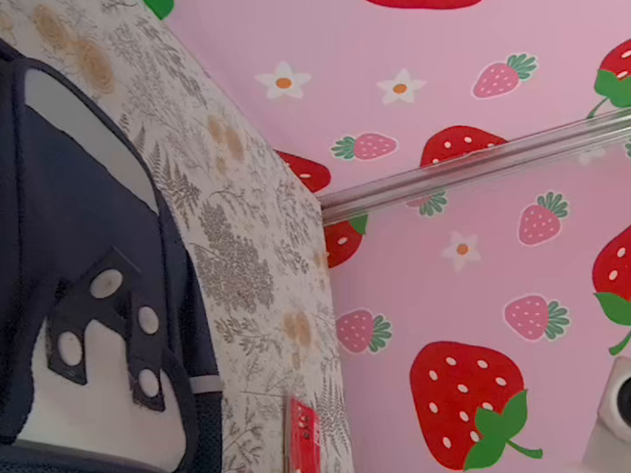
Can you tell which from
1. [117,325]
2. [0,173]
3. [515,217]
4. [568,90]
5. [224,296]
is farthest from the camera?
[515,217]

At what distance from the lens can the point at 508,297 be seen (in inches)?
33.44

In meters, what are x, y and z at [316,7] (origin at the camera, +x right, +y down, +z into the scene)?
(0.010, -0.231, 0.678)

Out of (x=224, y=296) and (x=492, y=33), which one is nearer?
(x=224, y=296)

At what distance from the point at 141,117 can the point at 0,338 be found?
0.33 meters

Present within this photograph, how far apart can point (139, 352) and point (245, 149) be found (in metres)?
0.44

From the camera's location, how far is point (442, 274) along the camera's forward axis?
0.91m

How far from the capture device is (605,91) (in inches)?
32.35

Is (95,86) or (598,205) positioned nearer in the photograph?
(95,86)

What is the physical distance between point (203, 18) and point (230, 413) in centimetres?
38.3

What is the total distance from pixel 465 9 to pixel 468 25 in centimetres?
2.5

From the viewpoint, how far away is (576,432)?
29.11 inches

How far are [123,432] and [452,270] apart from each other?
67.0 centimetres

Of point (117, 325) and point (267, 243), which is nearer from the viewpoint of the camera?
point (117, 325)

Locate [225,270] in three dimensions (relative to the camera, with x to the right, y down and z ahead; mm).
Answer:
(-78, 33, 623)

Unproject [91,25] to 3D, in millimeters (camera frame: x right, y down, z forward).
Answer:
(-160, -151, 532)

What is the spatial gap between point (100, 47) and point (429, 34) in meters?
0.36

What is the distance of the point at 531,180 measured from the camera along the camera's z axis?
901 millimetres

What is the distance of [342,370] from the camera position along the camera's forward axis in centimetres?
91.9

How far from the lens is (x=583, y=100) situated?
836 mm

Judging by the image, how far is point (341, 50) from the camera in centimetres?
73.3

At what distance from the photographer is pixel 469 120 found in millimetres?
862

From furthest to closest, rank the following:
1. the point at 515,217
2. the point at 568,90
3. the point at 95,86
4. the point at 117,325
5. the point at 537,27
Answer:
the point at 515,217
the point at 568,90
the point at 537,27
the point at 95,86
the point at 117,325
